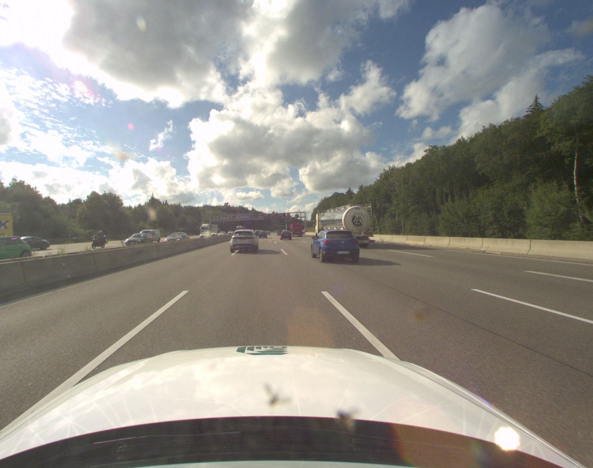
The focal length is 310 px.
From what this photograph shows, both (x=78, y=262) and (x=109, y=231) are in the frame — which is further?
(x=109, y=231)

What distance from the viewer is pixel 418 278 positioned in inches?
395

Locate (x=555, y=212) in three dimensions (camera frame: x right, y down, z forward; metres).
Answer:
(25.04, -2.09, 34.02)

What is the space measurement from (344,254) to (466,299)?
635 centimetres

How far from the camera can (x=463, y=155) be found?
56.4 m

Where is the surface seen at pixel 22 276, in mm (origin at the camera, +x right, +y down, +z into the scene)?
(-7367, 1122, 7409)

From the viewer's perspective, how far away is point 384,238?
37.8 meters

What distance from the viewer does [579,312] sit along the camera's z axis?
238 inches

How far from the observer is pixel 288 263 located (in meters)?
14.2

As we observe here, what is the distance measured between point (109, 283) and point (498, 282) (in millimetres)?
11004

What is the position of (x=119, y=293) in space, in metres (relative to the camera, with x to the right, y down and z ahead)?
(-4.52, 1.49, 7.36)

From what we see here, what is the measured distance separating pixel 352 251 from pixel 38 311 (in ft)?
35.2

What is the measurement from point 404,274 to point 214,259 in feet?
32.0

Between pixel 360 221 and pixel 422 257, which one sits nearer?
pixel 422 257

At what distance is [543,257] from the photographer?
16341 mm

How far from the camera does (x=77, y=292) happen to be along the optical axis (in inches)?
285

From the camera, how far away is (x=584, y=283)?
30.1 ft

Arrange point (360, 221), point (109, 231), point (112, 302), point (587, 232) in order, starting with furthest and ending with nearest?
point (109, 231)
point (587, 232)
point (360, 221)
point (112, 302)

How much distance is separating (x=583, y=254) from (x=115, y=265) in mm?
20288

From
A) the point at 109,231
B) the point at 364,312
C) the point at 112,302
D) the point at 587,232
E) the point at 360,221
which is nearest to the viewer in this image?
the point at 364,312

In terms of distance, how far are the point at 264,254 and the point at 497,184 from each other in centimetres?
4715

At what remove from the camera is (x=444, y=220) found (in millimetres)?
53213

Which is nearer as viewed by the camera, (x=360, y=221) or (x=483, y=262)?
(x=483, y=262)
